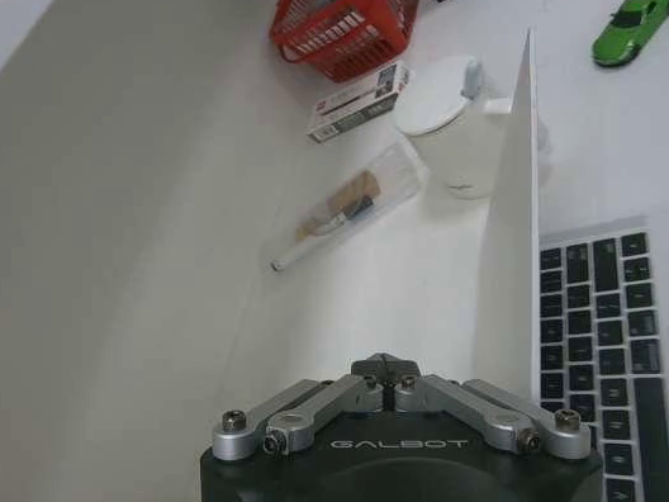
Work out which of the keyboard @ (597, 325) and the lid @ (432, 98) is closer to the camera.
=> Closer: the keyboard
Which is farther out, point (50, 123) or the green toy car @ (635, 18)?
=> Point (50, 123) is farther.
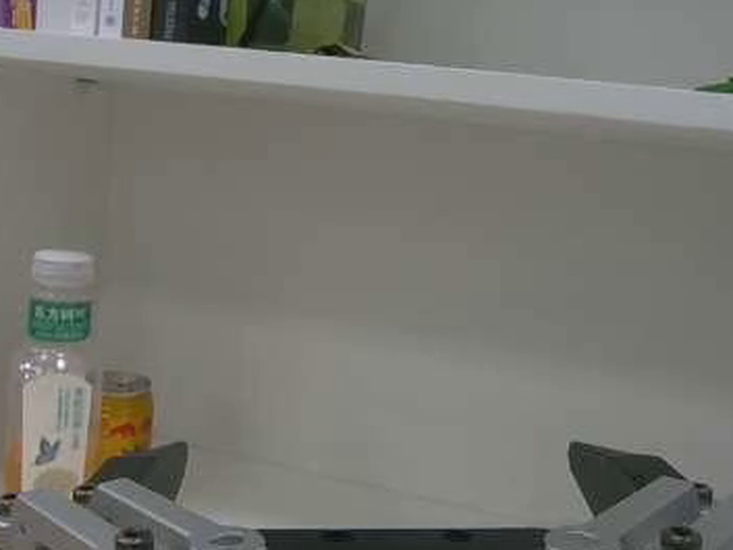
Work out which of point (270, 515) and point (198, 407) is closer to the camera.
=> Closer: point (270, 515)
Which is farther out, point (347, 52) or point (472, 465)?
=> Point (472, 465) is farther.
